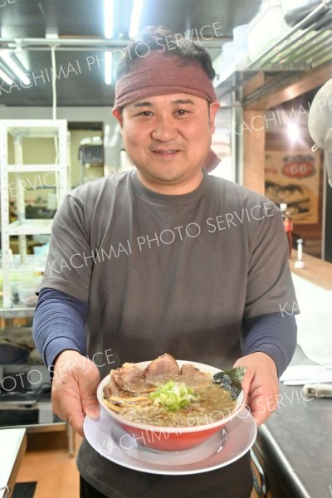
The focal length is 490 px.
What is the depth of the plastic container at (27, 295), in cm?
286.7
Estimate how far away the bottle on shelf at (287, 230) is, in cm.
311.3
